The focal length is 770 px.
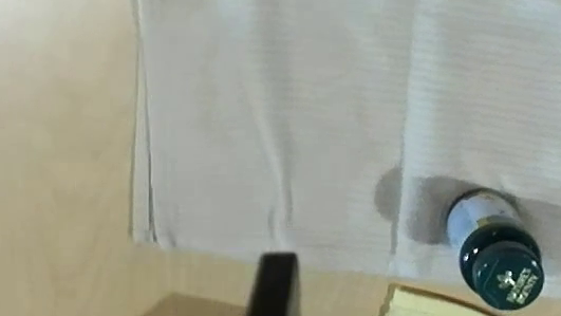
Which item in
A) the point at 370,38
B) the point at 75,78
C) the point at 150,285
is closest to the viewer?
the point at 370,38

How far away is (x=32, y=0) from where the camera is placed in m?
0.532

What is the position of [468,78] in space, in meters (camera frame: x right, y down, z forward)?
(0.125, -0.052, 0.506)

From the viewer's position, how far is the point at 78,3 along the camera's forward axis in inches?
20.80

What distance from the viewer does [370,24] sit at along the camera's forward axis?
50.6 cm

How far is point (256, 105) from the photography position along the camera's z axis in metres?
0.527

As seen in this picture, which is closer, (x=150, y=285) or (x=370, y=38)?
(x=370, y=38)

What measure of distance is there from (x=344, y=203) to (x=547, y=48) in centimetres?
17.2

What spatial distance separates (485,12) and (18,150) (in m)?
0.331

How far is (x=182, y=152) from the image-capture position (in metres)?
0.544

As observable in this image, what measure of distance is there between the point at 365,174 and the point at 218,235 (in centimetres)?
11.4

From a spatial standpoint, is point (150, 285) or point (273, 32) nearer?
point (273, 32)

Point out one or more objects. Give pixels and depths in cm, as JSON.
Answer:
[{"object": "bottle", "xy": [496, 253], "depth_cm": 43.5}]

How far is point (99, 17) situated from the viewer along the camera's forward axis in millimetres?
529

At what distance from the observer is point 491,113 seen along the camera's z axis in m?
0.512

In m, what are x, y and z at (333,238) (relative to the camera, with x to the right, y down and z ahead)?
(0.038, 0.057, 0.545)

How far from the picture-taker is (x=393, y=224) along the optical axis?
539 millimetres

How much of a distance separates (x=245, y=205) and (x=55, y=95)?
0.481 feet
